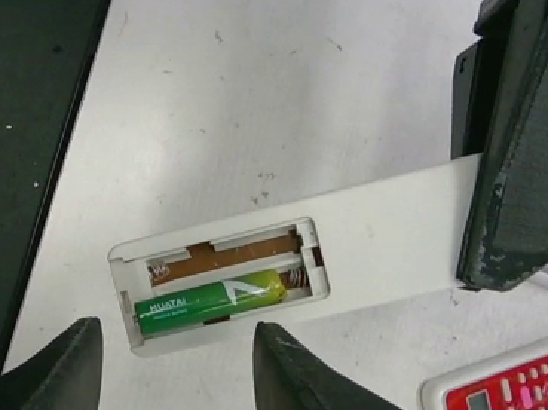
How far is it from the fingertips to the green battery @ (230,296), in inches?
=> 1.1
